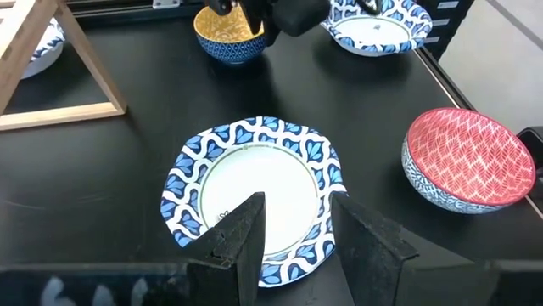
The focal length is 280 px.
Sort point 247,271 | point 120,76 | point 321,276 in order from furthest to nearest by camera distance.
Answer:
1. point 120,76
2. point 321,276
3. point 247,271

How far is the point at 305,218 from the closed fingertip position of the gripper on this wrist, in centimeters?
19.1

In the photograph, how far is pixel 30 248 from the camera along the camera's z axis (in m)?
0.282

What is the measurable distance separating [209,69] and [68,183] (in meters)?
0.251

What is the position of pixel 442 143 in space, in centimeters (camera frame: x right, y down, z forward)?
(20.6, -1.5, 33.3)

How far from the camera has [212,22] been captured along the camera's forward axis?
0.450m

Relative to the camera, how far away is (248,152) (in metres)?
0.334

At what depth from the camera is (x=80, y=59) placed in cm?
45.6

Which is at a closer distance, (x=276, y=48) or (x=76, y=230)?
(x=76, y=230)

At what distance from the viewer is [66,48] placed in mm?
473

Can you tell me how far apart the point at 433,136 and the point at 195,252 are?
34.6cm

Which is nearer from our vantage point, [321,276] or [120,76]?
[321,276]

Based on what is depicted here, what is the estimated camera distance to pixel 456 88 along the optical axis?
1.348 feet

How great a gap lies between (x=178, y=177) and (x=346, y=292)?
19.9 centimetres

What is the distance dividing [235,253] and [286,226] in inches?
9.27

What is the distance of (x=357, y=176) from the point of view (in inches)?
12.97

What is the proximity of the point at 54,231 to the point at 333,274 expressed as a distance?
0.975 feet

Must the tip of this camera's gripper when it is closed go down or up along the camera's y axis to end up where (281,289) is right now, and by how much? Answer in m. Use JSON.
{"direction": "down", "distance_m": 0.108}

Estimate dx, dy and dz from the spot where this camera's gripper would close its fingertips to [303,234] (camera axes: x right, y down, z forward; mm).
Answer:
(20, 61, 171)

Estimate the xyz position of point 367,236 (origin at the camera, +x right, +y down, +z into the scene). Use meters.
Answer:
(0.025, 0.021, 0.073)

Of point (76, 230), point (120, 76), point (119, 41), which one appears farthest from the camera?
point (119, 41)

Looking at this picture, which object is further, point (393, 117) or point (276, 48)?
point (276, 48)

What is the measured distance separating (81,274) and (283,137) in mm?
294

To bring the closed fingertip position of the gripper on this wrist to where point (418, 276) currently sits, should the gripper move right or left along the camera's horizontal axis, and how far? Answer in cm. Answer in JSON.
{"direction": "right", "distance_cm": 1.8}

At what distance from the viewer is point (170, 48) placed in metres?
0.472

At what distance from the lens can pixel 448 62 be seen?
176.5 cm

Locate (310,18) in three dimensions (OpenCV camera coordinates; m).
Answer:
(0.040, -0.149, 0.298)
